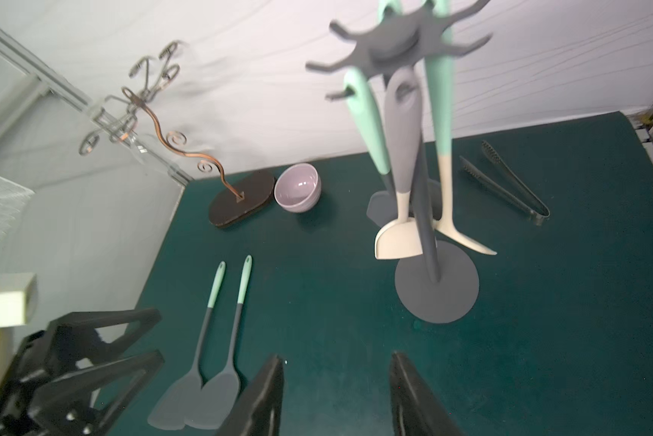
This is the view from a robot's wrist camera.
Prompt: I'm curious how wide the lilac bowl is. [millimeters]
Response: 115 mm

Prompt: Out of the cream-bladed spatula and the lilac bowl, which one is the farther away?
Response: the lilac bowl

Prompt: please estimate depth for the cream-headed utensil
[millimeters]
Response: 191 mm

